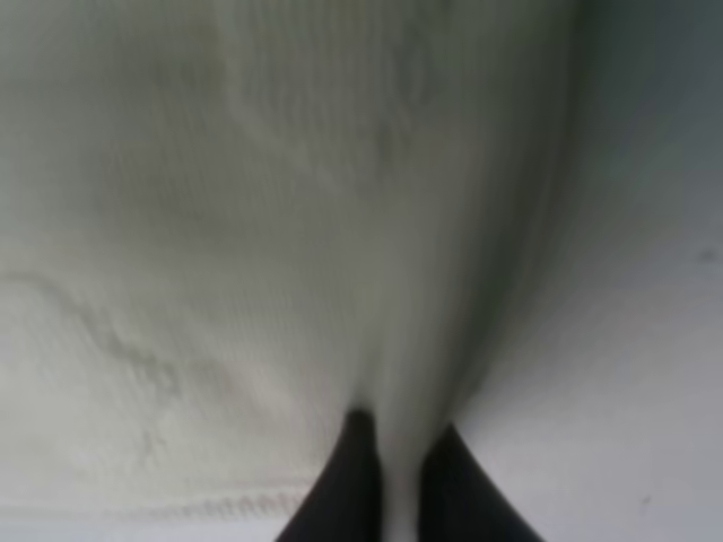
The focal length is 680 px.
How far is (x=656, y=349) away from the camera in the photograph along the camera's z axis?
11.3 cm

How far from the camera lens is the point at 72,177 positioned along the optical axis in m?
0.10

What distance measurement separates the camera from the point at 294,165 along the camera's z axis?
9.7 cm

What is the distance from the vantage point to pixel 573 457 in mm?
125

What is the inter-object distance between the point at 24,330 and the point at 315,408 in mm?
51

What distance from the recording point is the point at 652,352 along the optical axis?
0.11 meters

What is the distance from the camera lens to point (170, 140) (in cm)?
9.6

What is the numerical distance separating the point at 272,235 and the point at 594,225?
0.05 m

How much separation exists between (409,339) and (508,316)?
0.054 feet

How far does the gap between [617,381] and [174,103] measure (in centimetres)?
8.2

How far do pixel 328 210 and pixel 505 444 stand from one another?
5.7 cm

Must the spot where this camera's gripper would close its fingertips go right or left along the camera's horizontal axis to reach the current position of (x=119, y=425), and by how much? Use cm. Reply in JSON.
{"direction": "left", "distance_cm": 4.9}

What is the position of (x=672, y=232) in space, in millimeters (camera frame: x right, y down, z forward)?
(45, -6, 103)

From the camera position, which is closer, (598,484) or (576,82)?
(576,82)

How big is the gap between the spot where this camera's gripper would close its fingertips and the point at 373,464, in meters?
0.02

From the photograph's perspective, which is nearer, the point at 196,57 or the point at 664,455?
the point at 196,57

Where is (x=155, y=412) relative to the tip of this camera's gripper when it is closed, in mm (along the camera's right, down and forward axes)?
(-42, -5, 0)

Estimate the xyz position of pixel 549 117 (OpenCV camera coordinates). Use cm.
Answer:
(2.5, -2.1, 9.3)

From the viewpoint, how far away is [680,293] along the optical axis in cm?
10.8

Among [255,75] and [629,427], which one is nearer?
[255,75]

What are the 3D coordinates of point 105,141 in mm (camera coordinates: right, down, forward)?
(-37, -19, 98)

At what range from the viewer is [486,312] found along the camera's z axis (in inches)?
4.33

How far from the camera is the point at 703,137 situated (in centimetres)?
9.8
